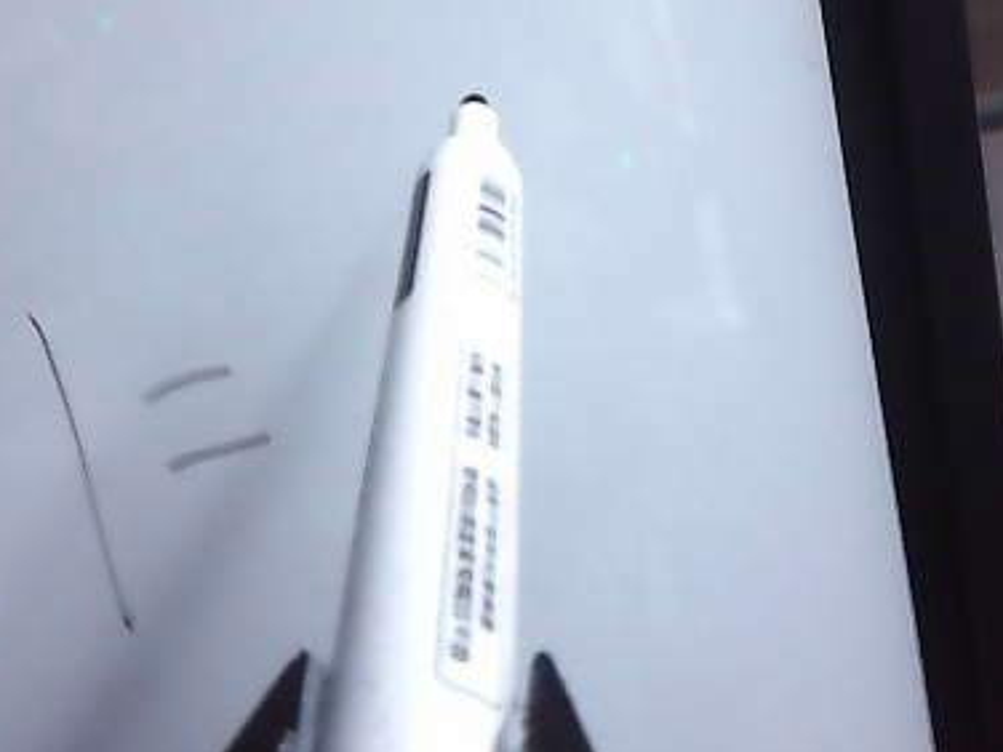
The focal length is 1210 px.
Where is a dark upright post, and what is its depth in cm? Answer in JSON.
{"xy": [884, 105], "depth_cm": 35.5}
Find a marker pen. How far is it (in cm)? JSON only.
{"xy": [457, 481], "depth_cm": 10.9}
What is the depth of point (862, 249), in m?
0.378
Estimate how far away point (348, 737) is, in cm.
8.7
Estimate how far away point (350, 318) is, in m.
0.397
